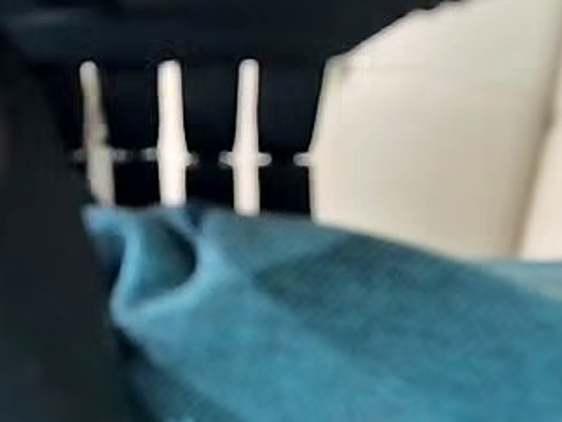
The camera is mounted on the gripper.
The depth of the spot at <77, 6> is 6.1 centimetres.
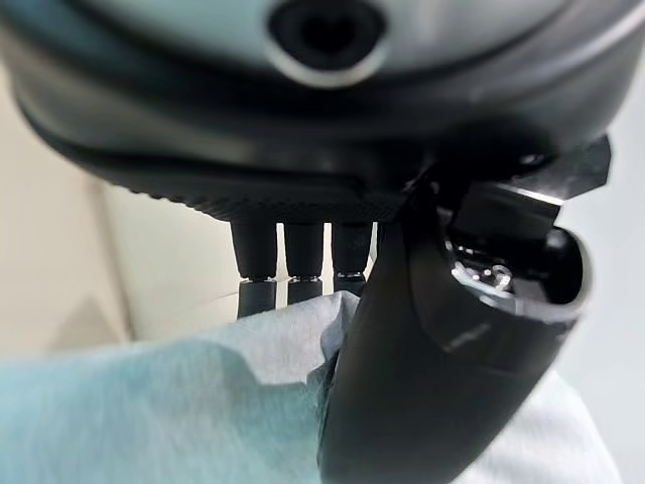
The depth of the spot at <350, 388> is 9.4 centimetres.
